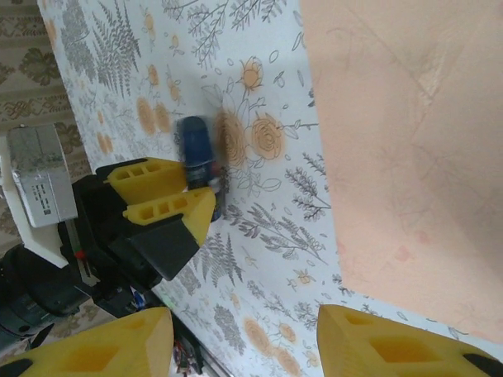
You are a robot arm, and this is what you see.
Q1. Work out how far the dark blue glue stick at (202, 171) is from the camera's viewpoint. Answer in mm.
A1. 227

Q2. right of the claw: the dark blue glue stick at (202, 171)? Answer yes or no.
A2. No

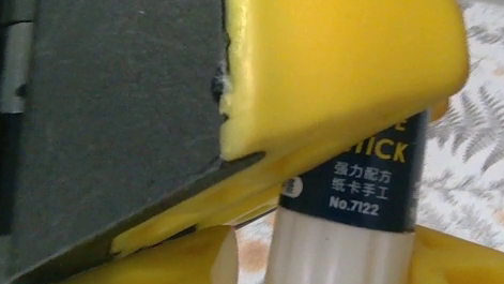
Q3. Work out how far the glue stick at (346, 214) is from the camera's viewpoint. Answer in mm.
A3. 63

